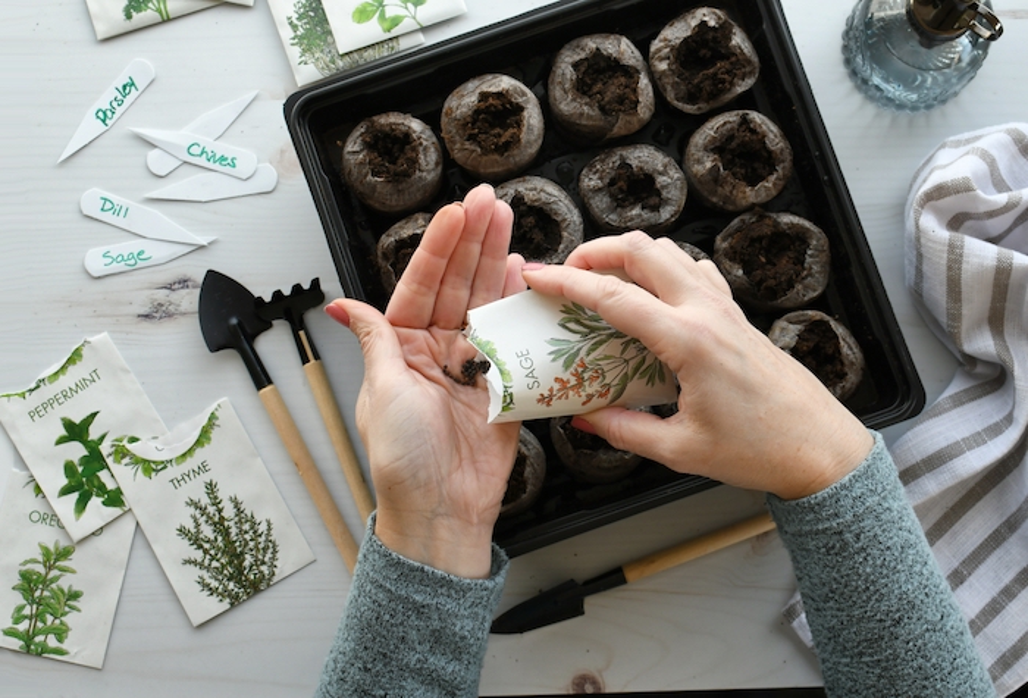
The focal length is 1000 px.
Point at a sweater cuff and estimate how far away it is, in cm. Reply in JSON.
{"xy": [431, 575], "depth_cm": 41.2}
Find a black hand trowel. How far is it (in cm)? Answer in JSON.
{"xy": [240, 337], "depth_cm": 52.9}
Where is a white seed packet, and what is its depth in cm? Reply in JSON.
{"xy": [209, 512], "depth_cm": 54.1}
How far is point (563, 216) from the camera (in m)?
0.490
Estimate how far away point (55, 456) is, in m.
0.544
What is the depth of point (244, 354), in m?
0.529
